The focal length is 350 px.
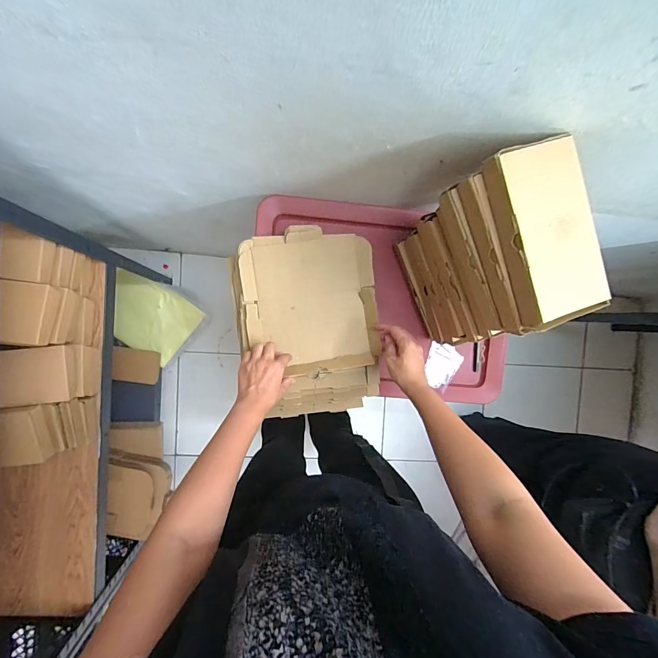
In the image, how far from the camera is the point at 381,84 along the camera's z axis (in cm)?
37.9

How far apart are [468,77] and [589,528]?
0.71 meters

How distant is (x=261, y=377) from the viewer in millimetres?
541

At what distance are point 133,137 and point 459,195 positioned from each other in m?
0.46

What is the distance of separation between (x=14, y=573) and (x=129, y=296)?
0.77 meters

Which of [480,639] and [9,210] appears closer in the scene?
[480,639]

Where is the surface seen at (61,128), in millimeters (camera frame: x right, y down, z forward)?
(-379, -280, 495)

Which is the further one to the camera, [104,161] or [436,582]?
[104,161]

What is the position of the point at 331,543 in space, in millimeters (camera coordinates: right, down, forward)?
(2, 206, 318)

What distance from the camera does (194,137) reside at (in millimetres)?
511

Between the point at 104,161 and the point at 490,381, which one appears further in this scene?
the point at 490,381

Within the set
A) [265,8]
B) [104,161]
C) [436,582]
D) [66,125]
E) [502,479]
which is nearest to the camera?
[436,582]

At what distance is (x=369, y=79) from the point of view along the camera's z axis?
1.219ft

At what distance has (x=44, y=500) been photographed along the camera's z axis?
758 millimetres

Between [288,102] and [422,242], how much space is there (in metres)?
0.29

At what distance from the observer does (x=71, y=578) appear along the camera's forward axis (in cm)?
75.6

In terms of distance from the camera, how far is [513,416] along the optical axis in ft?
5.57

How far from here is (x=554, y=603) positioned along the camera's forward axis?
0.27 metres

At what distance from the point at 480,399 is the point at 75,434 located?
0.84 metres

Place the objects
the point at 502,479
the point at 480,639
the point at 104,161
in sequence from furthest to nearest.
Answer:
the point at 104,161 → the point at 502,479 → the point at 480,639

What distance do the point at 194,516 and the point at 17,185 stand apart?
772mm

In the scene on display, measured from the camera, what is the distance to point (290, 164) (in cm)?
55.7

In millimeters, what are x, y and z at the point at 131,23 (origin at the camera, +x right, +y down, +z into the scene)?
(-175, -266, 319)
